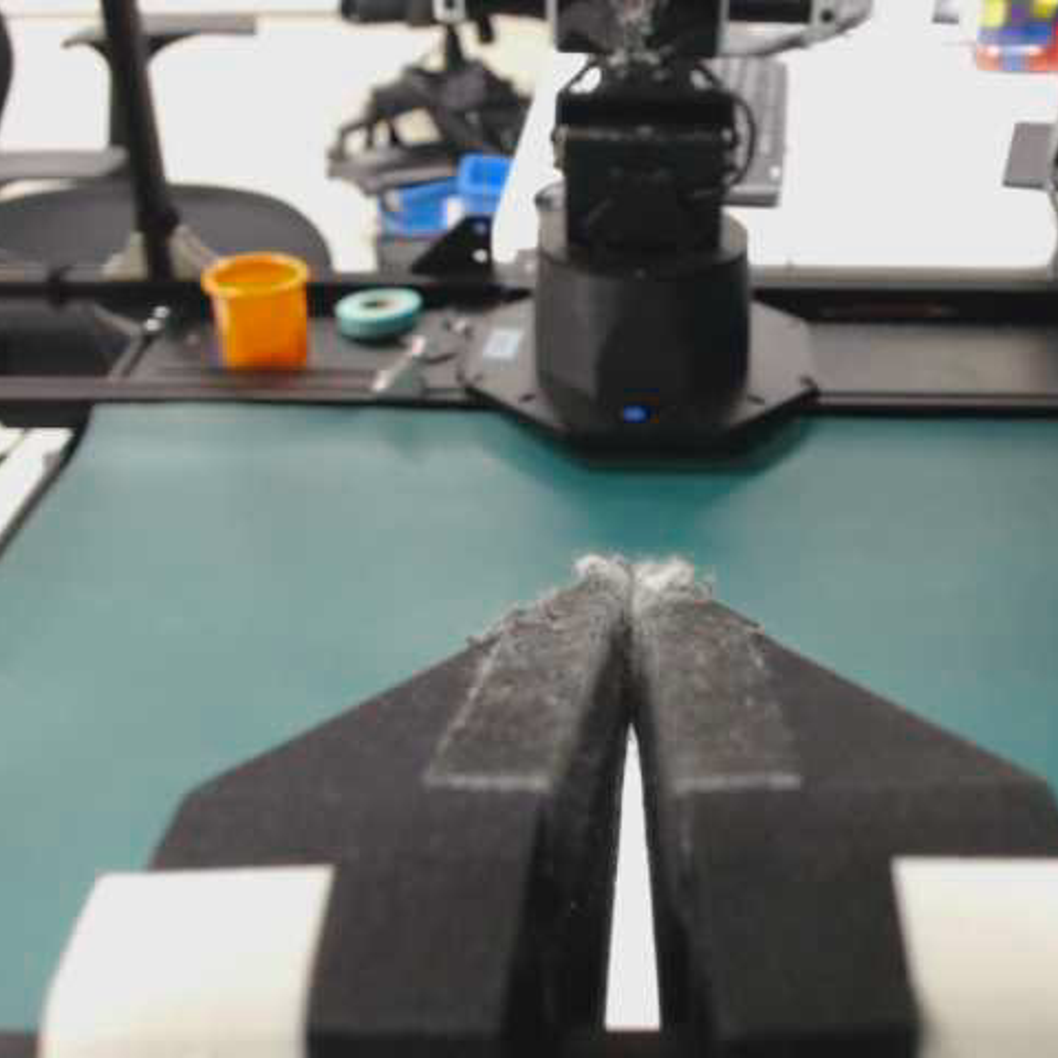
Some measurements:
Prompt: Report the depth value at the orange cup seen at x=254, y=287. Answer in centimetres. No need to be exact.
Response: 88 centimetres

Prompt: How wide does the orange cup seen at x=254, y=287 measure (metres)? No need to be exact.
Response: 0.05 metres

